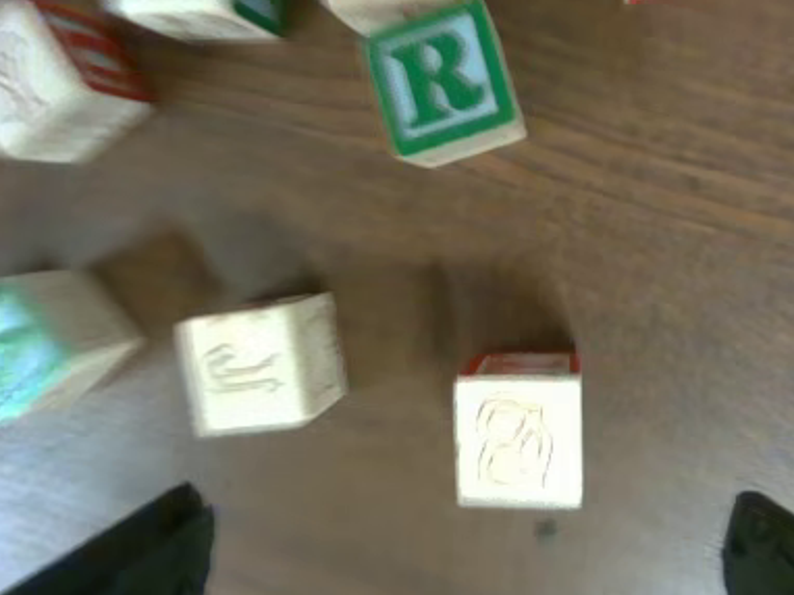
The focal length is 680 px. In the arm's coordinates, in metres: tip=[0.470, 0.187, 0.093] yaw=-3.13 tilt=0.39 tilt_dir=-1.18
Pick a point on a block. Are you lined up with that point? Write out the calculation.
Block: at (518, 390)
Going straight down, the gripper lands at: (505, 410)
Offset right in the image ≈ 0.002 m
Offset up in the image ≈ 0.005 m
Image right, in the arm's axes = (cos(yaw), sin(yaw)) = (cos(-3.13), sin(-3.13)) = (-1.000, -0.012)
Image up, in the arm's axes = (-sin(yaw), cos(yaw)) = (0.012, -1.000)
Move = offset right * image right + offset up * image up = 0.002 * (-1.000, -0.012) + 0.005 * (0.012, -1.000) = (-0.002, -0.005) m
Goal = tip + move = (0.470, 0.187) + (-0.002, -0.005) = (0.468, 0.182) m
Length of the move = sqrt((-0.002)^2 + (-0.005)^2) = 0.005 m
Lined up (within 0.02 m)? 0.005 < 0.02, so yes
